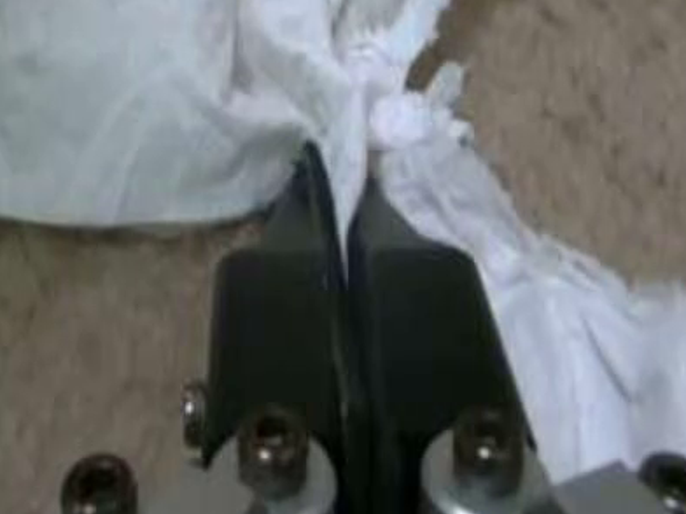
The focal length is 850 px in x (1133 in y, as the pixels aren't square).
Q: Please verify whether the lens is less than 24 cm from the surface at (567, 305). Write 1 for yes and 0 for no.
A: 1
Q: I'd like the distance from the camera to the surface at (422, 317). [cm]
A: 11.2 cm, roughly.
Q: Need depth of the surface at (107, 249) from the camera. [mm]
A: It's 140 mm away.
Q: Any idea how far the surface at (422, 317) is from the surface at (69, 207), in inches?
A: That's roughly 2.5 in.
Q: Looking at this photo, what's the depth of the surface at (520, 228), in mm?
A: Looks like 144 mm.
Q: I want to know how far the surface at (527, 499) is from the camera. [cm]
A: Around 9.3 cm.
